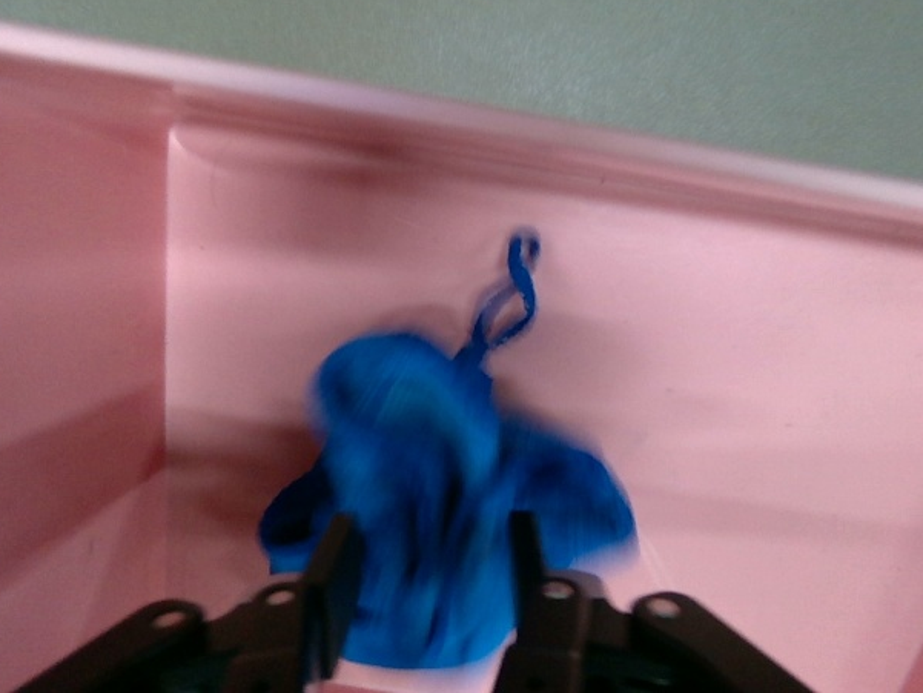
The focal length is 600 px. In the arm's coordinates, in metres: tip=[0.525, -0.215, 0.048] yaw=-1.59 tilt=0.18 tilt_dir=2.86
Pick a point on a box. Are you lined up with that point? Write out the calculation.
Box: pixel (197, 223)
Where the gripper would land: (433, 543)
Offset right in the image ≈ -0.081 m
Offset up in the image ≈ 0.082 m
Image right, in the arm's axes = (cos(yaw), sin(yaw)) = (cos(-1.59), sin(-1.59)) = (-0.019, -1.000)
Image up, in the arm's axes = (-sin(yaw), cos(yaw)) = (1.000, -0.019)
Move = offset right × image right + offset up × image up = -0.081 × (-0.019, -1.000) + 0.082 × (1.000, -0.019) = (0.084, 0.079) m
Goal = tip + move = (0.525, -0.215) + (0.084, 0.079) = (0.609, -0.136) m
Length of the move = √(0.084² + 0.079²) = 0.115 m
Lined up (within 0.02 m)? 0.115 ≥ 0.02, so no
